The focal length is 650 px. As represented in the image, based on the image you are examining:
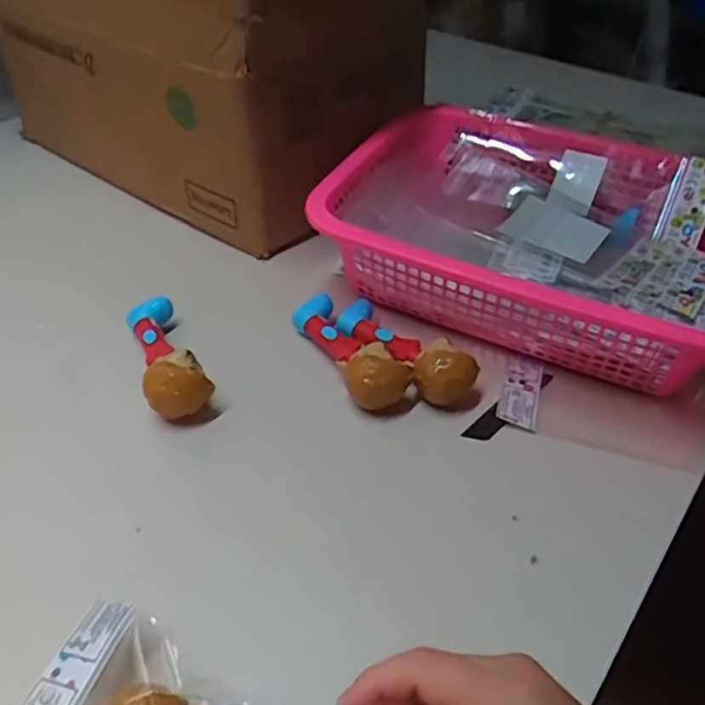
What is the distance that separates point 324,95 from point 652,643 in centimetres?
64.9

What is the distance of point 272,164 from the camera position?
1.894ft

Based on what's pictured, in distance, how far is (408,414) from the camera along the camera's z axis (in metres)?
0.491

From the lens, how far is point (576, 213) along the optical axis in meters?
0.612

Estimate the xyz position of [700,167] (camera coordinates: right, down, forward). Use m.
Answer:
(0.324, -0.173, 0.604)

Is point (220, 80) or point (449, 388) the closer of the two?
point (449, 388)

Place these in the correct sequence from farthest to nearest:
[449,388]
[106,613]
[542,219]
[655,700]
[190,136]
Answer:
1. [655,700]
2. [542,219]
3. [190,136]
4. [449,388]
5. [106,613]

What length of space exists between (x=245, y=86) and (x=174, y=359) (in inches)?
8.78

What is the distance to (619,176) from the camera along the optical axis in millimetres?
619

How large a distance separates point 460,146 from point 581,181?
12.4 cm

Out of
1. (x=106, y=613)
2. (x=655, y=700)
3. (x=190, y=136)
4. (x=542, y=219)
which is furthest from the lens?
(x=655, y=700)

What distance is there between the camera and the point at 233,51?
1.662ft

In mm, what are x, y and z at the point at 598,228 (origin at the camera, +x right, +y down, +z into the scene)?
(228, -115, 601)

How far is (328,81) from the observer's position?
0.587m

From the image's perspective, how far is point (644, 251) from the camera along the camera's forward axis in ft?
1.876

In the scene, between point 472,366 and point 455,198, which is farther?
point 455,198

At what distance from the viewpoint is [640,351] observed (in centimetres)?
46.4

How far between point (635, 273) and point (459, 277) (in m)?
0.182

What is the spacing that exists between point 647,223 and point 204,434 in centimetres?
45.9

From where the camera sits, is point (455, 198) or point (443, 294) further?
point (455, 198)

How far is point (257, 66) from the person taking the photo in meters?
0.515

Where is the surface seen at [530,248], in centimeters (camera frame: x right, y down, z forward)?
(15.7, -9.2, 57.3)

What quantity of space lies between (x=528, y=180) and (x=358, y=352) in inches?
11.47
